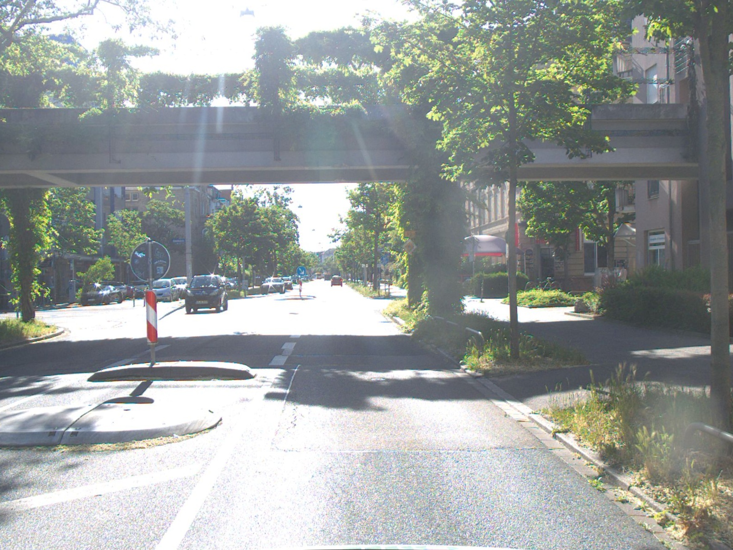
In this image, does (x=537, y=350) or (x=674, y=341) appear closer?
(x=537, y=350)

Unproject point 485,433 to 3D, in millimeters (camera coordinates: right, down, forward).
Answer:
(1161, 1466, 7214)

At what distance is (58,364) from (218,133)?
33.6ft

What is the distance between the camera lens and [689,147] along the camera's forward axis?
2285 centimetres

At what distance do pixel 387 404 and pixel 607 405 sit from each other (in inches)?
107

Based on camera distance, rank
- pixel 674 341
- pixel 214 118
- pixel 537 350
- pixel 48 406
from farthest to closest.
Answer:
pixel 214 118
pixel 674 341
pixel 537 350
pixel 48 406

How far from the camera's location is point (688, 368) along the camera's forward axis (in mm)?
10391

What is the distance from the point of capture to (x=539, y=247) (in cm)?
5085

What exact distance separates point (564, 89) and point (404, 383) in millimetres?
5261

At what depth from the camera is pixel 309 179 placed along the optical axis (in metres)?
26.0

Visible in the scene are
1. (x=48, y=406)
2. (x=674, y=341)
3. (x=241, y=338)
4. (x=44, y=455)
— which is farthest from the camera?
(x=241, y=338)

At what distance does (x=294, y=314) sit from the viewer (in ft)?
94.9

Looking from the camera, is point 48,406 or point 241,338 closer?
point 48,406

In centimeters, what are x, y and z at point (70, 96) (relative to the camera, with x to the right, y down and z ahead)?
(-1036, -596, 2578)

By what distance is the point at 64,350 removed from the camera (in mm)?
17052

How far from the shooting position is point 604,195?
40.4 metres

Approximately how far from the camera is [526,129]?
12.3 meters

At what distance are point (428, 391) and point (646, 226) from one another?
23.9m

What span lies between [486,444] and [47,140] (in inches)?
730

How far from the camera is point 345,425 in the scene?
7.59m

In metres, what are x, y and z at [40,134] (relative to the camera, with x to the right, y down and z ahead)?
(-9.43, -3.89, 21.32)

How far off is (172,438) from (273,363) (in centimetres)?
618

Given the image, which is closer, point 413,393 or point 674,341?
point 413,393
